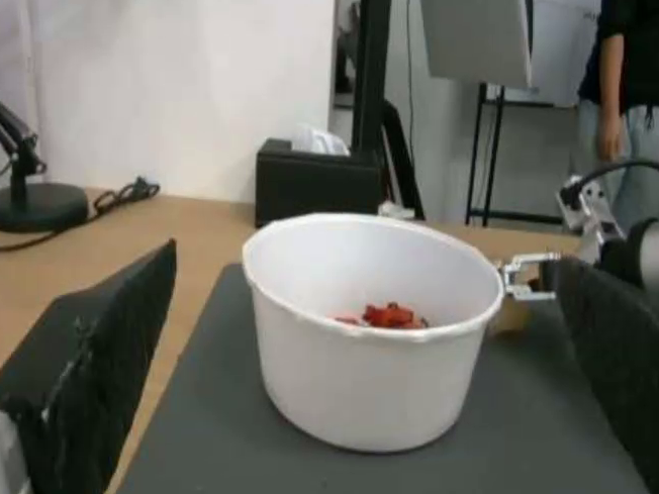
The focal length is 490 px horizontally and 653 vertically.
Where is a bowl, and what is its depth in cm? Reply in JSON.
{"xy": [372, 331], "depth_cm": 33.8}
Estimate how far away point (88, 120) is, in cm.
88.8
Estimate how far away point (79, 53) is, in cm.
86.0
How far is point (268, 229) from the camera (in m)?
0.481
